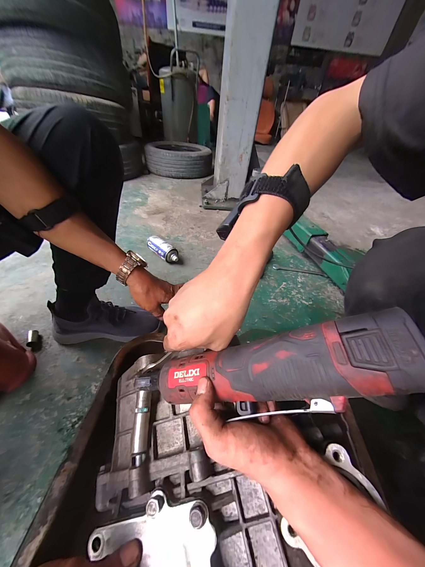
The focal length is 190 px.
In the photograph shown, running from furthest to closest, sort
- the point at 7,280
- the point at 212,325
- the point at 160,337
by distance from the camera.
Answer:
the point at 7,280 → the point at 160,337 → the point at 212,325

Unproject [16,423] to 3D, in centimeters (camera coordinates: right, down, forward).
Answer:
(-37.5, 26.8, 36.9)

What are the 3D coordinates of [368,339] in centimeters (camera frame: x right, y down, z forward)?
(9.8, 3.6, 12.2)

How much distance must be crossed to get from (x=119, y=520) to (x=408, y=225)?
1.811 metres

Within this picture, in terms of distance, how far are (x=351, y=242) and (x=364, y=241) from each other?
0.262 feet

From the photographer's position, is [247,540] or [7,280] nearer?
[247,540]

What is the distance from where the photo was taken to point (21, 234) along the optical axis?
270mm

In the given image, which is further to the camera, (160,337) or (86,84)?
(86,84)

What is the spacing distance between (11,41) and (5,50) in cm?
7.8

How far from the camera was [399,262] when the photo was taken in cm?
18.7

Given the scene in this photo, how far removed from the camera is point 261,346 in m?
0.166

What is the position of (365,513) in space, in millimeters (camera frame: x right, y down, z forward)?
(111, 166, 140)

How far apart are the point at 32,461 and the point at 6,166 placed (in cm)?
46.5

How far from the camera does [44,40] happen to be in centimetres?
93.2

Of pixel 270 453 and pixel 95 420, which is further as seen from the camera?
pixel 95 420

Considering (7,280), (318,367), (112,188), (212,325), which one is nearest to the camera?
(318,367)

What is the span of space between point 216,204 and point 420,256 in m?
1.160

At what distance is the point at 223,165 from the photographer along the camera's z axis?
1.124 meters

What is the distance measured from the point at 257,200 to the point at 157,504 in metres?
0.311

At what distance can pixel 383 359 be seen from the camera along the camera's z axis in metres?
0.114

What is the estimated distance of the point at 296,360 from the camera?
141 mm

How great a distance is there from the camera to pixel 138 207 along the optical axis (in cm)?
114.4

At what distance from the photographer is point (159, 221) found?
3.420 ft
